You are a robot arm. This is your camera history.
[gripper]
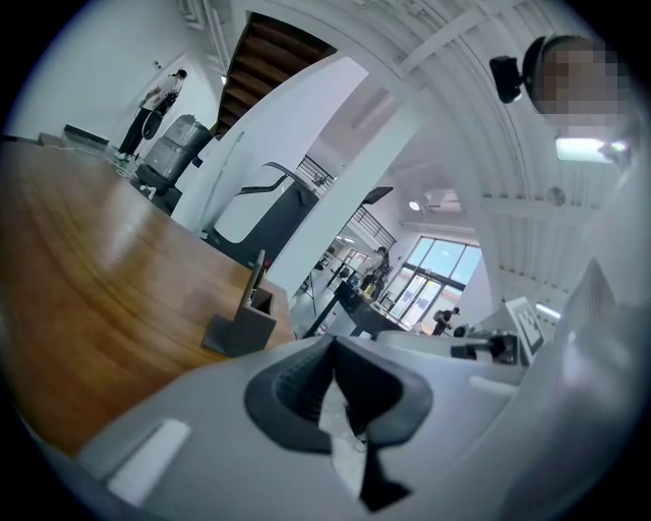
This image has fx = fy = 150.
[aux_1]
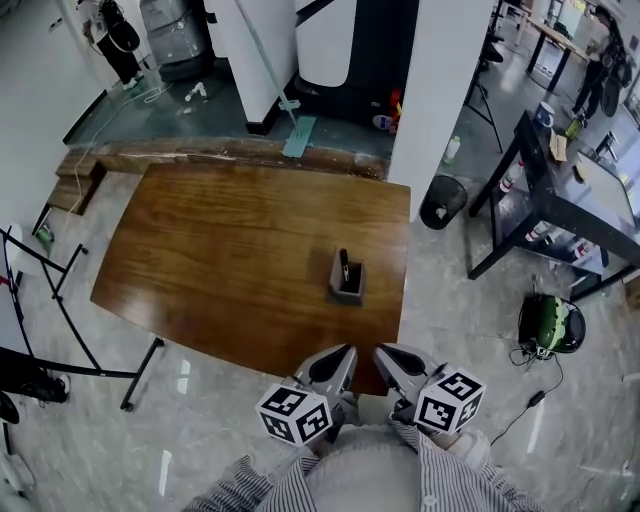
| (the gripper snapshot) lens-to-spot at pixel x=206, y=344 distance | 0.18 meters. |
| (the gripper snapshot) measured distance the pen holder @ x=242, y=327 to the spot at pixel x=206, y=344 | 0.07 meters. |
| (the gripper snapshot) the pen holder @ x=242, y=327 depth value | 0.19 meters. |
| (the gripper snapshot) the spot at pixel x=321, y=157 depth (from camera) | 5.83 meters. |
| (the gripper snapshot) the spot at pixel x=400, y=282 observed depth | 6.86 meters. |
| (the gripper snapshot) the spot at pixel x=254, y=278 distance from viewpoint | 0.18 meters. |
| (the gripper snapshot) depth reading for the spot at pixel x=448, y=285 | 5.13 meters. |
